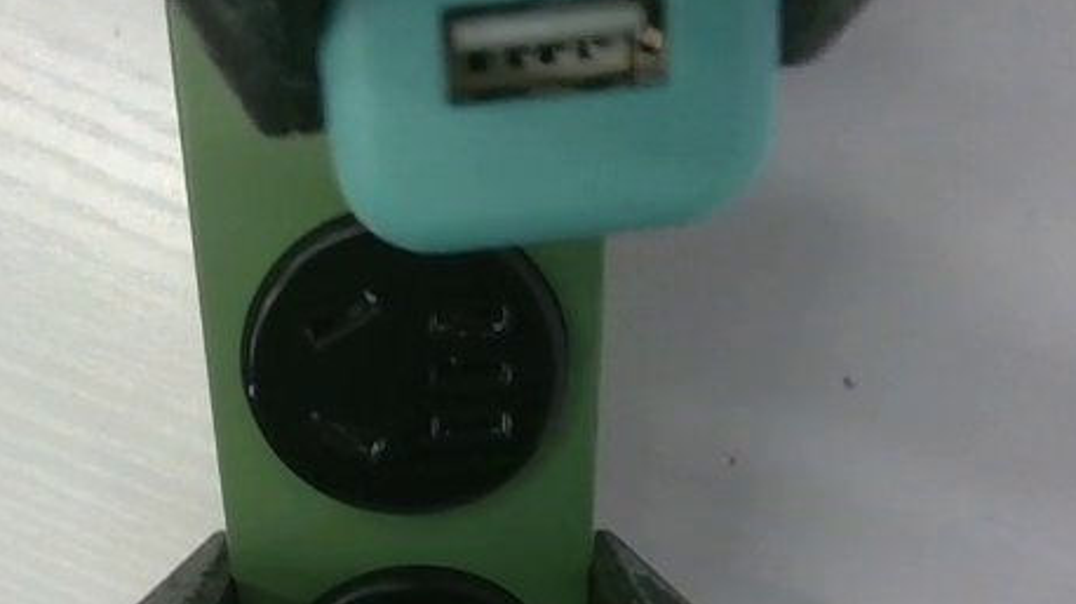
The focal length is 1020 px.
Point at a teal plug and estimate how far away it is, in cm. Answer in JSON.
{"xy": [539, 92], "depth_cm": 5.6}
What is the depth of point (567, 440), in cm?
11.7
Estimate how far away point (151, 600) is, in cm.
11.0
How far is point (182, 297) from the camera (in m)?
0.157
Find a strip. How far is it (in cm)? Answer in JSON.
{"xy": [421, 537], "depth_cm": 12.1}
